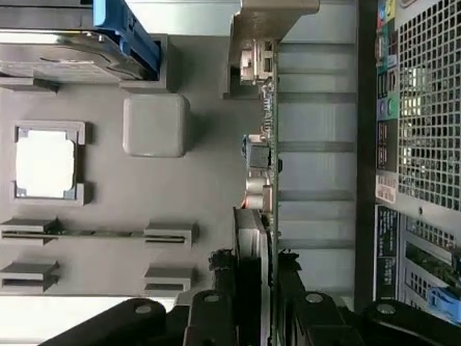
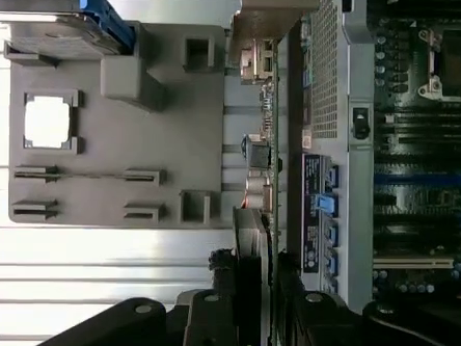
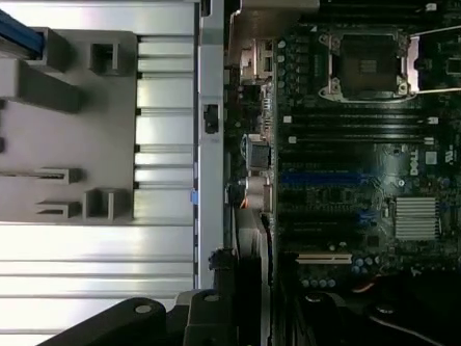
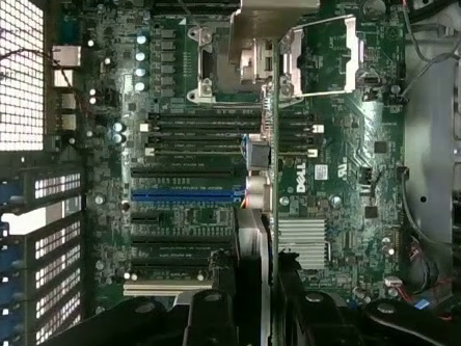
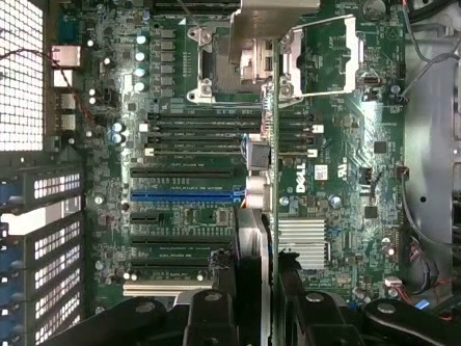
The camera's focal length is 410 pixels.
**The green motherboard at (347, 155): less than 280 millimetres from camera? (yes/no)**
No

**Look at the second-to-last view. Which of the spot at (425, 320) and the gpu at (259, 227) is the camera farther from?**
The gpu at (259, 227)

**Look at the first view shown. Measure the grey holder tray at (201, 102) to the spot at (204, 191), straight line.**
Approximately 71 millimetres

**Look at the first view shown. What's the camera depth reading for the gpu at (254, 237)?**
Approximately 145 millimetres

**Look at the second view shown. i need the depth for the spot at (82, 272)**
Approximately 438 millimetres

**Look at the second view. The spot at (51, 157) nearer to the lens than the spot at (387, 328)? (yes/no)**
No

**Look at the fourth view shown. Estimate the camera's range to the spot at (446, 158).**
Approximately 381 millimetres

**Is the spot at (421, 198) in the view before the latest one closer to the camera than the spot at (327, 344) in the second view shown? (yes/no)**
No

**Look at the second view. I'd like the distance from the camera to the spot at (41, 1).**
Approximately 261 millimetres

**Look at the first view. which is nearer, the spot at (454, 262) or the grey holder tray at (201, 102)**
The spot at (454, 262)

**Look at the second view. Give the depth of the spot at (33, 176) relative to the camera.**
Approximately 395 millimetres

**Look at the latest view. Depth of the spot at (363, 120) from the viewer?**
Approximately 363 millimetres

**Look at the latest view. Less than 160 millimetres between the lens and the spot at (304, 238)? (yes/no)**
No

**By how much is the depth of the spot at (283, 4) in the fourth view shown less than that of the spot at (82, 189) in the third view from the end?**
325 millimetres

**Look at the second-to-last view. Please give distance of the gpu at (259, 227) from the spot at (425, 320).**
Approximately 63 millimetres

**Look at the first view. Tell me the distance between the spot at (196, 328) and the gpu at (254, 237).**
Approximately 55 millimetres

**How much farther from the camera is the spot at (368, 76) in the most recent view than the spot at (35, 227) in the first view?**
55 millimetres

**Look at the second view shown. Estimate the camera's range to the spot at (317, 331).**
Approximately 93 millimetres

